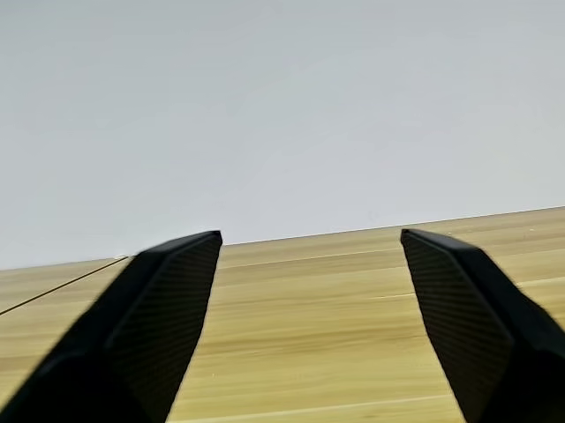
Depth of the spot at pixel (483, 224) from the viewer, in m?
0.618 metres.
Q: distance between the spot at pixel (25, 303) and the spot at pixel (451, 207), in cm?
I'd say 92.1 centimetres.
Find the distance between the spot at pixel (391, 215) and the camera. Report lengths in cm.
The spot at pixel (391, 215) sits about 63.6 centimetres away.
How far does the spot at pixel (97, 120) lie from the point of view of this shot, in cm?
The depth is 57.6 centimetres.
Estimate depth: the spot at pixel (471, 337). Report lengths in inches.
2.4 inches.
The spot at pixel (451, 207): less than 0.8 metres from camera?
Yes.
